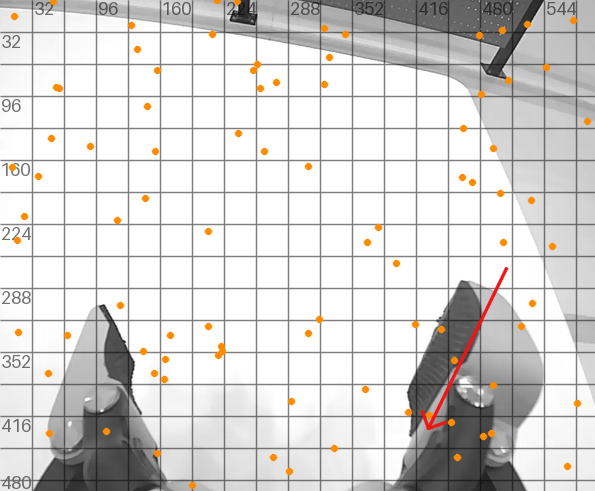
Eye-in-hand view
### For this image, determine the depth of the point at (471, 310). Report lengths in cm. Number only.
8.9

